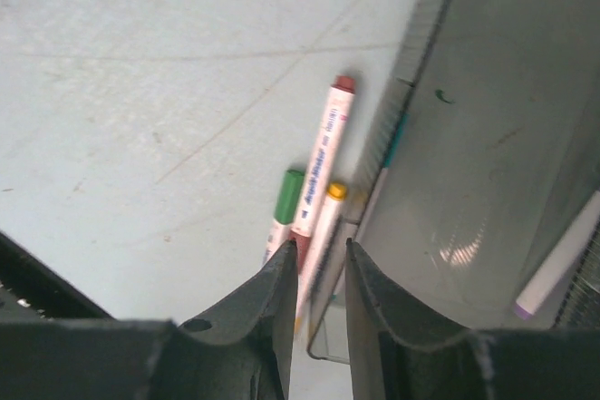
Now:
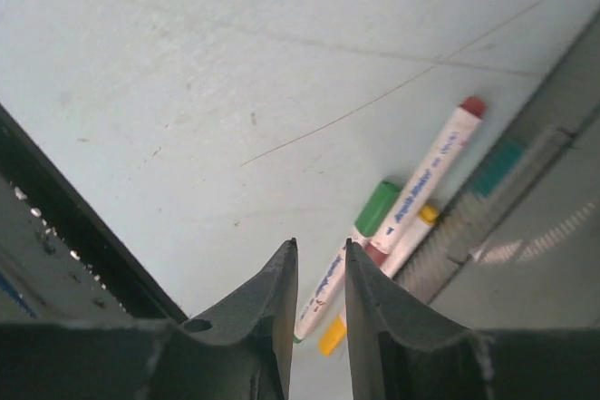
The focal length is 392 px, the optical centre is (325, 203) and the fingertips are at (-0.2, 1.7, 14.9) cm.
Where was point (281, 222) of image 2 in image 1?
[208, 229]
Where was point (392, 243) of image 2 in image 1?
[311, 225]
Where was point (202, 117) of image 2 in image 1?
[110, 146]
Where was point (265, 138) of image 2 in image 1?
[172, 153]
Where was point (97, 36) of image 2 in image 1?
out of view
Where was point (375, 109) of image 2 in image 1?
[262, 105]
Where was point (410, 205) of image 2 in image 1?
[315, 185]
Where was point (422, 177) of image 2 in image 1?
[318, 157]
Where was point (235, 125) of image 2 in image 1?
[142, 147]
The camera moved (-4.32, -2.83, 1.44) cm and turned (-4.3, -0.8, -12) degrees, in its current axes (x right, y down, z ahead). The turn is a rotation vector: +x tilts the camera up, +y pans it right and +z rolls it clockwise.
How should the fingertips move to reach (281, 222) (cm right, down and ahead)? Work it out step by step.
Same point in image 1: (208, 229)
Lens distortion: small
Corrected for the turn = (208, 229) rotated by (4.3, 0.8, 12) degrees = (214, 175)
Shift in x = 214 - 281 = -67 px
Pixels from centre = 214 - 325 = -111 px
Depth = (focal length * move right - pixels from centre * move ahead) / shift = (392 * (-4.32) - (-111) * 1.44) / (-67) = (-1693.44 - (-159.84)) / (-67) = -1533.6 / (-67) = 22.9 cm
Right of the camera = (x - centre x) * depth / focal length = (281 - 325) * 22.9 / 392 = -2.6 cm
Down from the camera = (y - centre y) * depth / focal length = (222 - 203) * 22.9 / 392 = 1.1 cm
Offset = (right, down, depth) - fingertips = (-2.6, 1.1, 22.9) - (-0.2, 1.7, 14.9) = (-2.4, -0.6, 8.0) cm
Would closing now pinch that exact spot? no
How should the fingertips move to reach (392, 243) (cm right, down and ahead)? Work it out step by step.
Same point in image 1: (311, 225)
Lens distortion: small
Corrected for the turn = (311, 225) rotated by (4.3, 0.8, 12) degrees = (315, 193)
Shift in x = 315 - 392 = -77 px
Pixels from centre = 315 - 325 = -10 px
Depth = (focal length * move right - pixels from centre * move ahead) / shift = (392 * (-4.32) - (-10) * 1.44) / (-77) = (-1693.44 - (-14.4)) / (-77) = -1679.04 / (-77) = 21.8 cm
Right of the camera = (x - centre x) * depth / focal length = (392 - 325) * 21.8 / 392 = 3.7 cm
Down from the camera = (y - centre y) * depth / focal length = (243 - 203) * 21.8 / 392 = 2.2 cm
Offset = (right, down, depth) - fingertips = (3.7, 2.2, 21.8) - (-0.2, 1.7, 14.9) = (3.9, 0.5, 6.9) cm
Would closing now pinch that exact spot? no
